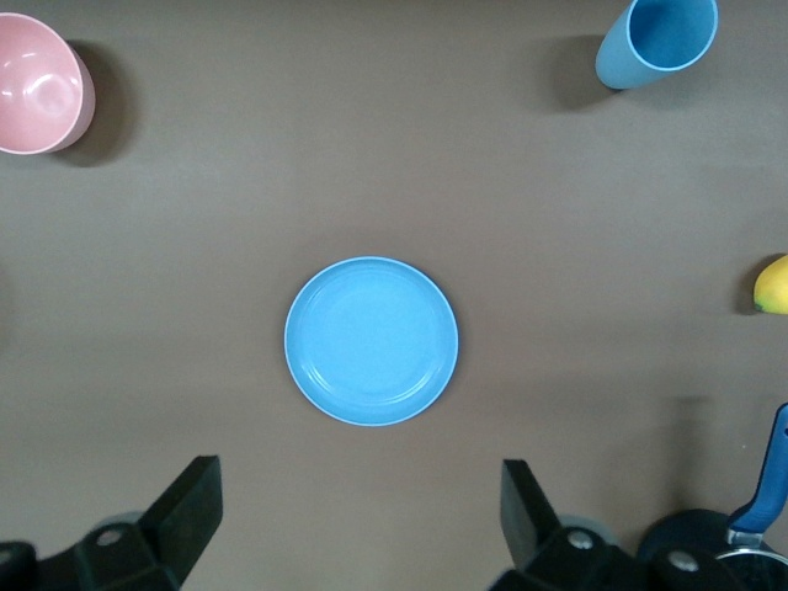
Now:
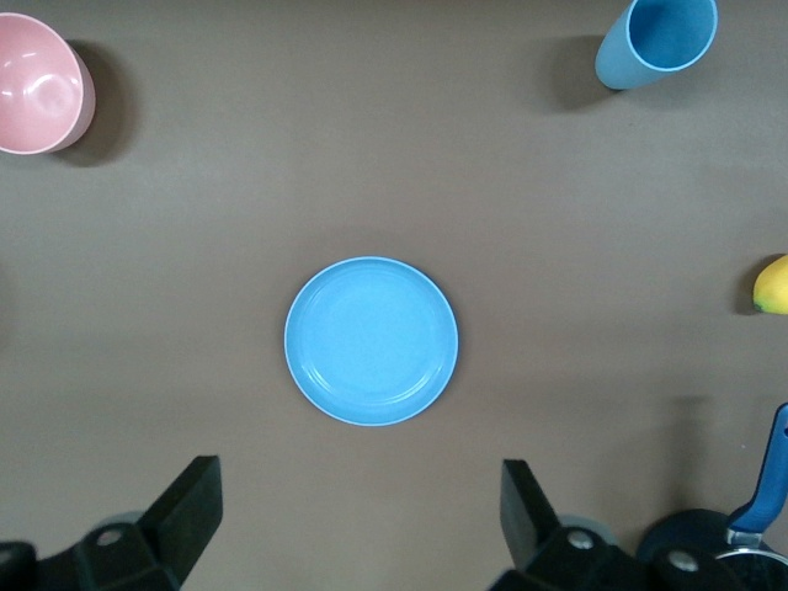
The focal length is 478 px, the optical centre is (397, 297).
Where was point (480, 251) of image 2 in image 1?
[481, 251]
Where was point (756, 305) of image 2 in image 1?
[757, 305]
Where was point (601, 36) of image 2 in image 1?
[601, 36]
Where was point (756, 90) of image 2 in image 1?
[756, 90]
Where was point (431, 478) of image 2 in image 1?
[431, 478]
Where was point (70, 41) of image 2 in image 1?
[70, 41]
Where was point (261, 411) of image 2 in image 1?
[261, 412]
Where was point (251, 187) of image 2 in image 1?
[251, 187]
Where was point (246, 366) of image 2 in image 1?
[246, 366]
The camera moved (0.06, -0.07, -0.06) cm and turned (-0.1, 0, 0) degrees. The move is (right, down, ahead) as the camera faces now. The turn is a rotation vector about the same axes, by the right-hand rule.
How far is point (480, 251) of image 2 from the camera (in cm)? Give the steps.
Same point in image 1: (481, 251)
Lens distortion: small
Corrected for the turn = (481, 251) rotated by (0.1, 0, 0) degrees = (481, 250)
Disparity in x = 481 - 480 = 1 px, too small to triangulate
Estimated depth ≈ 55.3 cm
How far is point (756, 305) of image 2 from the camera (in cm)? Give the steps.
Same point in image 1: (757, 305)
Lens distortion: small
Corrected for the turn = (757, 305) rotated by (0.1, 0, 0) degrees = (757, 304)
Disparity in x = 757 - 756 = 1 px, too small to triangulate
Estimated depth ≈ 55.5 cm
